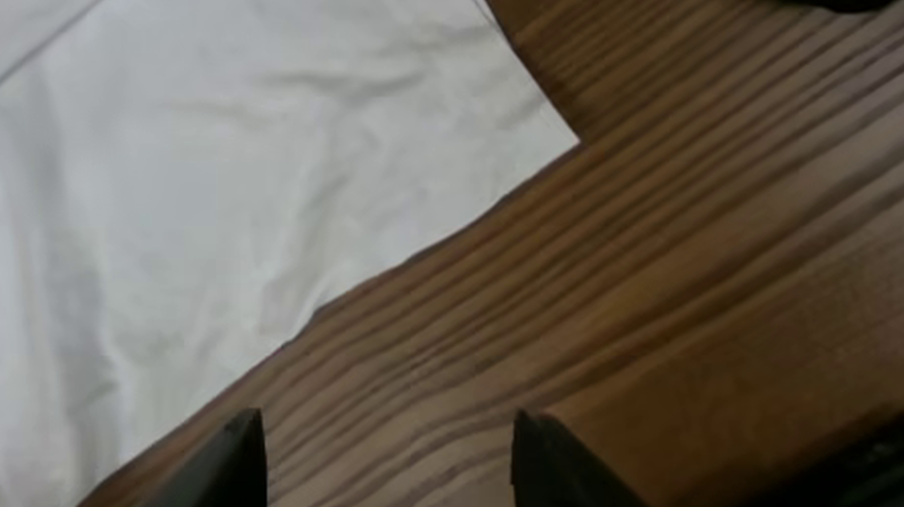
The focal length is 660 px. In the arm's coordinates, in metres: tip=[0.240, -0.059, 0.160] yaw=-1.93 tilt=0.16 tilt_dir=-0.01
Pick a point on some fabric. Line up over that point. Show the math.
Fabric: at (278, 118)
Where the gripper would land: (431, 173)
Gap right in the image ≈ -0.060 m
Gap up in the image ≈ 0.020 m
Image right, in the arm's axes = (cos(yaw), sin(yaw)) = (cos(-1.93), sin(-1.93)) = (-0.352, -0.936)
Image up, in the arm's axes = (-sin(yaw), cos(yaw)) = (0.936, -0.352)
Move = gap right * image right + gap up * image up = -0.060 * (-0.352, -0.936) + 0.020 * (0.936, -0.352) = (0.040, 0.049) m
Target = tip + move = (0.240, -0.059) + (0.040, 0.049) = (0.280, -0.010) m
Length of the move = sqrt(0.040^2 + 0.049^2) = 0.063 m
Lined up before moving (within 0.02 m)? 0.063 >= 0.02, so no
